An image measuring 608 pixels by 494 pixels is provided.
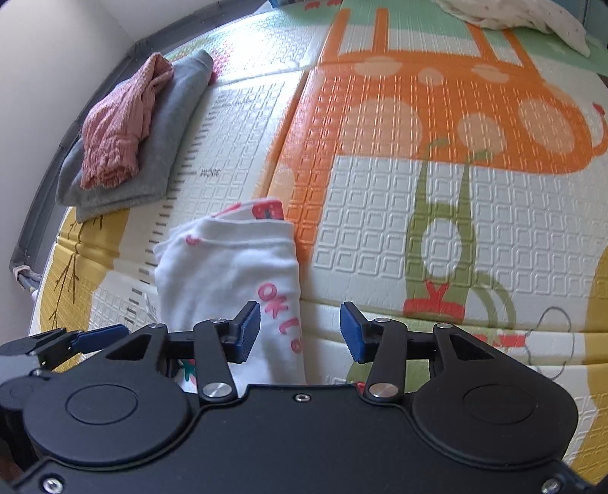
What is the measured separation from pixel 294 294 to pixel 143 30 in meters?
2.010

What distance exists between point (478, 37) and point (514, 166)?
0.260 m

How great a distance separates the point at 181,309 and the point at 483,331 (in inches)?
8.43

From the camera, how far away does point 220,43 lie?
0.489 m

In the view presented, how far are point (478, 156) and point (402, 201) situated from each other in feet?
0.275

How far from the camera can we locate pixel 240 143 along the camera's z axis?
29.5 centimetres

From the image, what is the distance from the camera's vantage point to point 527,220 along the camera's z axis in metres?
0.168

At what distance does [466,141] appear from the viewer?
0.209 meters

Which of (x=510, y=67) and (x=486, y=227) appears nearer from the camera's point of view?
(x=486, y=227)

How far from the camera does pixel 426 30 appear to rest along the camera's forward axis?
306mm

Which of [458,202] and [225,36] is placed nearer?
[458,202]

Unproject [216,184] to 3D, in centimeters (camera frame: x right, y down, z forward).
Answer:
(-8.8, -5.4, 28.1)

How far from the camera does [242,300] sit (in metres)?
0.179

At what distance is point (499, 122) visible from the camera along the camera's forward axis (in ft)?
0.672

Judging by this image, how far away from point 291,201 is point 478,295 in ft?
0.551

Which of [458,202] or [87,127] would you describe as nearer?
[458,202]

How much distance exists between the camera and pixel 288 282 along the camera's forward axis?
18.4 cm

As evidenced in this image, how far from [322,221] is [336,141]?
8.2 cm

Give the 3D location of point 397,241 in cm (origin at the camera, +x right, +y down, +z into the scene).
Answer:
(7.0, 0.4, 20.0)

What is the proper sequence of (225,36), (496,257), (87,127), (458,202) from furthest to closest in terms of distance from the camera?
1. (225,36)
2. (87,127)
3. (458,202)
4. (496,257)

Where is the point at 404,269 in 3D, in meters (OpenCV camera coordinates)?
(0.073, 0.024, 0.191)

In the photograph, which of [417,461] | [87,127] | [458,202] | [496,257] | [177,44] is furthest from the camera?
[177,44]

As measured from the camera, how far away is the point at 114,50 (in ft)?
3.985
